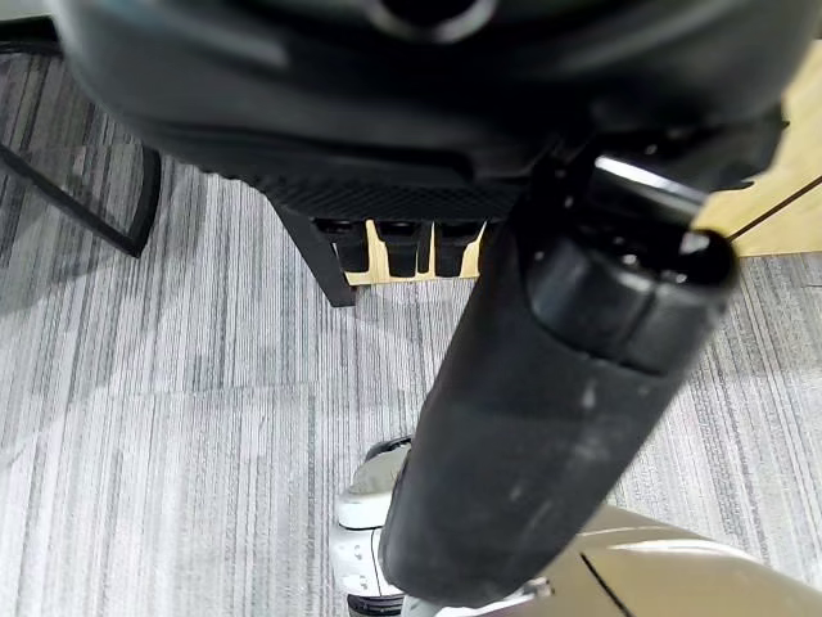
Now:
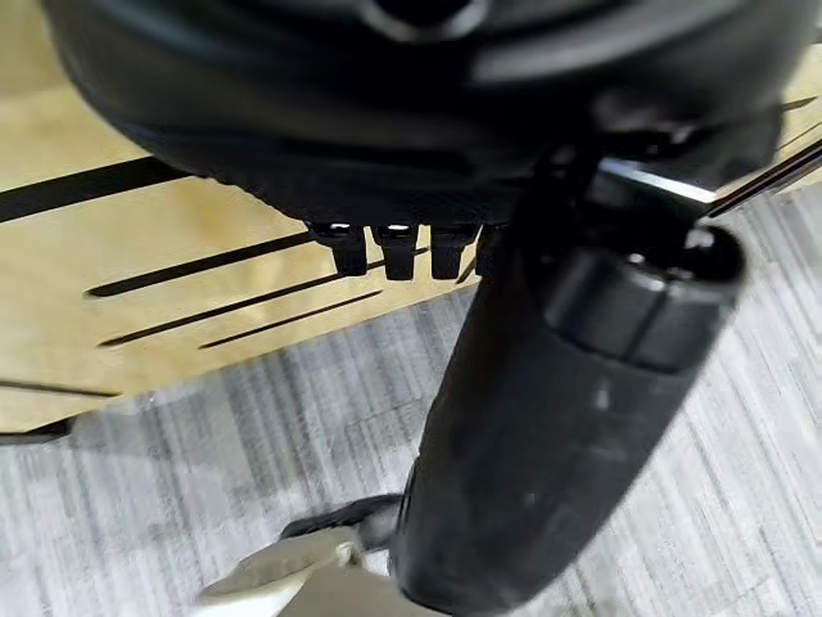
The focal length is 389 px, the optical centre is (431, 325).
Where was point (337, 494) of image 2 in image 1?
hidden
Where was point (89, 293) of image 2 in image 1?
hidden
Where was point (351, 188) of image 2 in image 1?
on the gripper
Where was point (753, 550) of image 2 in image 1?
out of view
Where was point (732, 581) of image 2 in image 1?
out of view
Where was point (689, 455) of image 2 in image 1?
out of view
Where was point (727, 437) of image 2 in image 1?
out of view
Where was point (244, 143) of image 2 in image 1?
on the gripper
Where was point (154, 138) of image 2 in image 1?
on the gripper
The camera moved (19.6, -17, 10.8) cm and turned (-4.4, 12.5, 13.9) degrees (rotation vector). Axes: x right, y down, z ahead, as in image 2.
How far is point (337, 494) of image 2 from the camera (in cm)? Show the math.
Match in image 1: hidden, so can't triangulate
Estimated depth ≈ 64.9 cm
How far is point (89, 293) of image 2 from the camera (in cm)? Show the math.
Match in image 1: hidden, so can't triangulate
Estimated depth ≈ 22.4 cm
